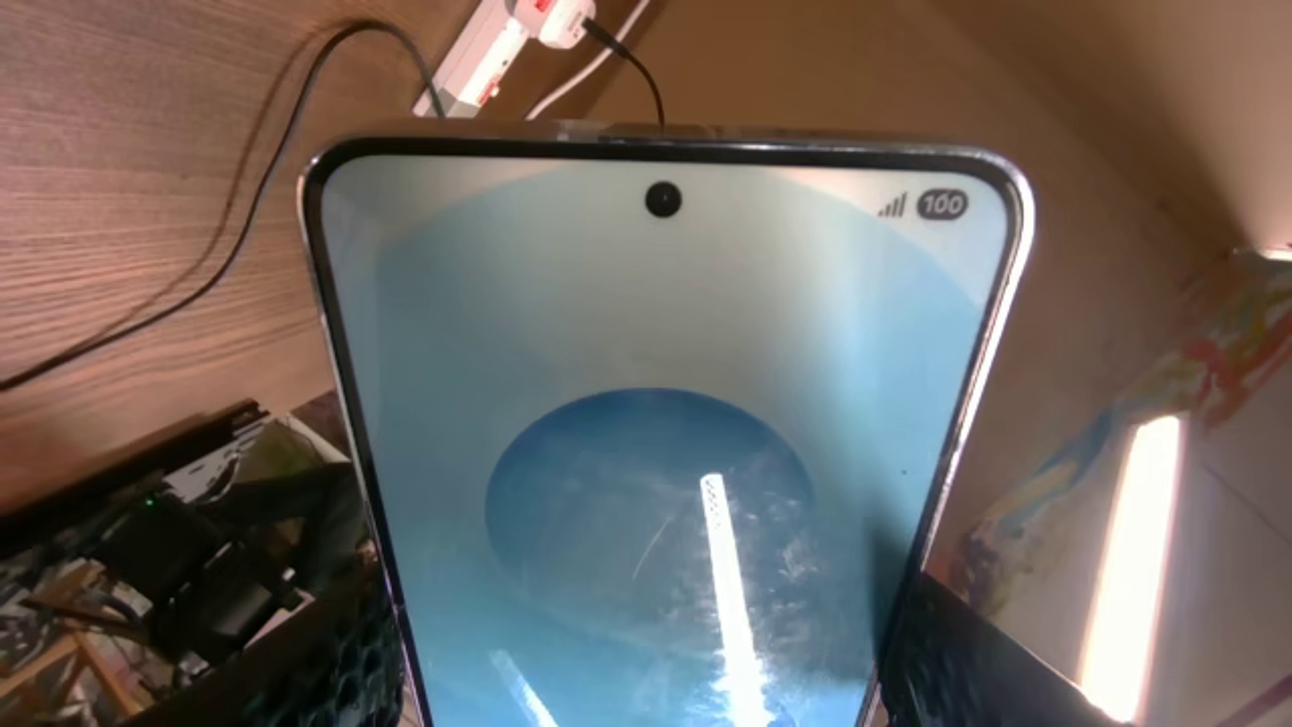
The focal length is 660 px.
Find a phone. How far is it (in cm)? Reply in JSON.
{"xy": [661, 326], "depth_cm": 7.2}
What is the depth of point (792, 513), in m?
0.083
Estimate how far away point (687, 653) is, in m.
0.095
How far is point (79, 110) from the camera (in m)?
0.257
